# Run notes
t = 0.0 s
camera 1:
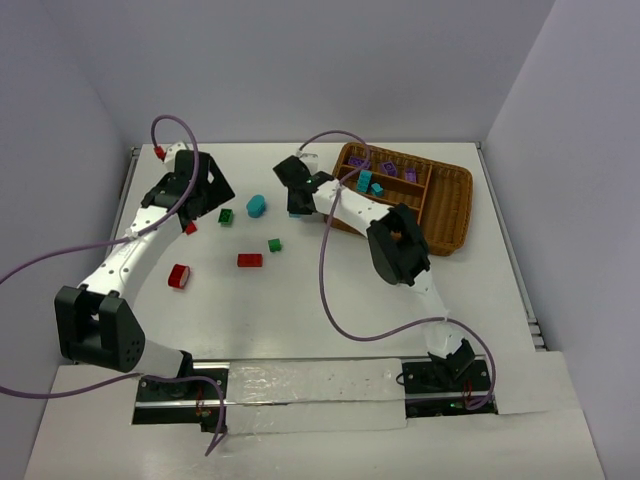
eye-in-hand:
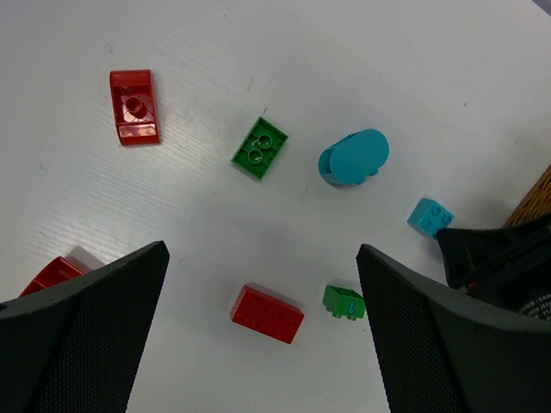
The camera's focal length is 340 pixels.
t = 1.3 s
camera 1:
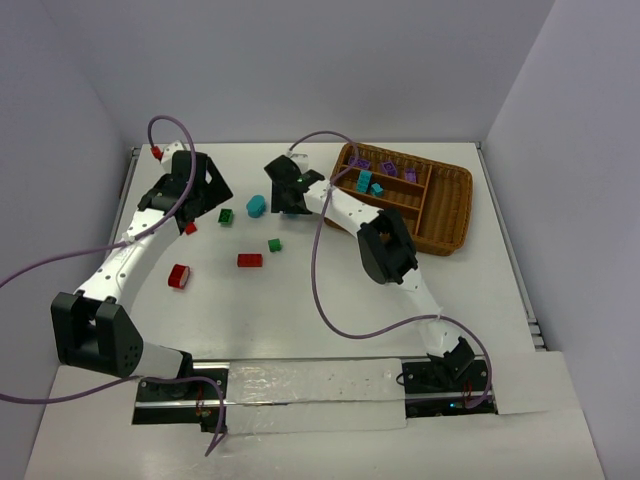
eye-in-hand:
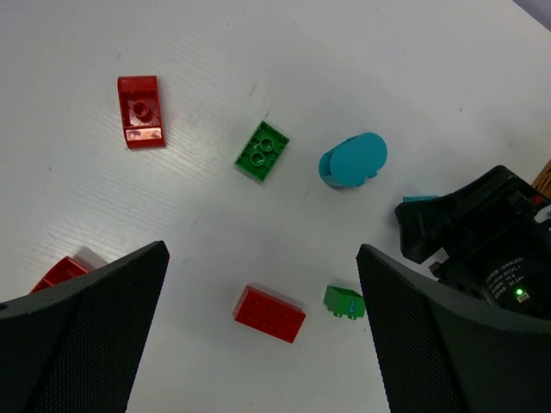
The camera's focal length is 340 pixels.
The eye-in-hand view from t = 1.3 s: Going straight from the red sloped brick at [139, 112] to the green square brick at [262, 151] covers 11.0 cm.
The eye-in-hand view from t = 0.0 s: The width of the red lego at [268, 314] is 3.2 cm.
